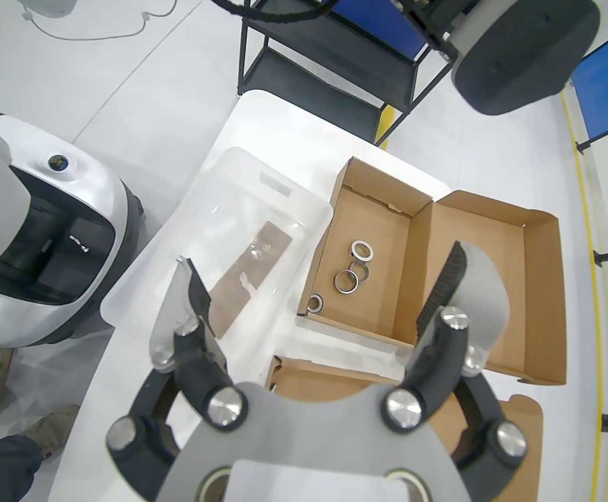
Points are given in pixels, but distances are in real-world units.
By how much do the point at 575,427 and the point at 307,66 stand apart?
10.142 ft

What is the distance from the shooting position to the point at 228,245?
1.443 ft

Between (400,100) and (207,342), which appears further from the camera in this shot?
(400,100)

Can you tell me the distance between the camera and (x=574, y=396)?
5.025ft

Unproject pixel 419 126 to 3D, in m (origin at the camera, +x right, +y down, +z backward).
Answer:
(0.863, -0.918, -1.696)

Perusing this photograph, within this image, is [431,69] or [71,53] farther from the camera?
[431,69]

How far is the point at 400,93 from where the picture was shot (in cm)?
111.2

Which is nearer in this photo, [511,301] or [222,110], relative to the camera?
[511,301]

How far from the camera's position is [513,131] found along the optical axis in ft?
6.77

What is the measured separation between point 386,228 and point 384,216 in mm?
29

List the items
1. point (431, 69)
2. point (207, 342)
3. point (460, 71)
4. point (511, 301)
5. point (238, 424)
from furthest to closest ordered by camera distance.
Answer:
point (431, 69), point (511, 301), point (460, 71), point (207, 342), point (238, 424)

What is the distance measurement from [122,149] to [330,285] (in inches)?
47.15

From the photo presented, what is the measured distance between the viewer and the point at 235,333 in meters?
0.41

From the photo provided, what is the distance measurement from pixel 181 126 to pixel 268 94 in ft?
2.88

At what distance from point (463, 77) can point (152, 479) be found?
0.19 m

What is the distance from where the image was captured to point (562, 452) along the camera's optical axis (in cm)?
139.1

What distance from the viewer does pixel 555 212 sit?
197.2 centimetres

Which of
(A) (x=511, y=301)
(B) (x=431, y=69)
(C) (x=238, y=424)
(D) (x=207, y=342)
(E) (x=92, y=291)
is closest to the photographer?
(C) (x=238, y=424)

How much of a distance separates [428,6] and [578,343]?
2759 mm

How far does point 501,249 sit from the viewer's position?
479 mm

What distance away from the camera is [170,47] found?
1263 mm

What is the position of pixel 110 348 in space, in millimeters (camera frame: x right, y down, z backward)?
(-283, 143, -354)

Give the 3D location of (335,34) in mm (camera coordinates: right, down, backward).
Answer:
(153, -1026, -1070)
